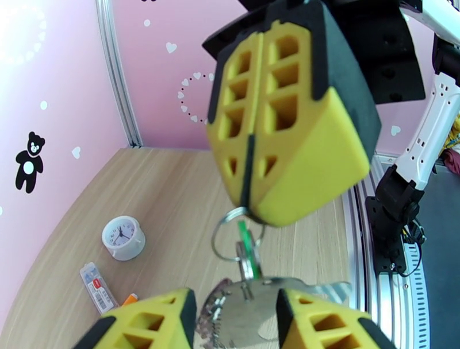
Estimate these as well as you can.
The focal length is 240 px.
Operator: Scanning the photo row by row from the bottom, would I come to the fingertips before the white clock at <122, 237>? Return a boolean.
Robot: True
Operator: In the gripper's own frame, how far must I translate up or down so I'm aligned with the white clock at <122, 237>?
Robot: Down by 8.6 in
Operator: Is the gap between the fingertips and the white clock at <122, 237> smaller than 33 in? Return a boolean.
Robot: True
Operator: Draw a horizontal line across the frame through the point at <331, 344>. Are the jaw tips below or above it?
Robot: Above
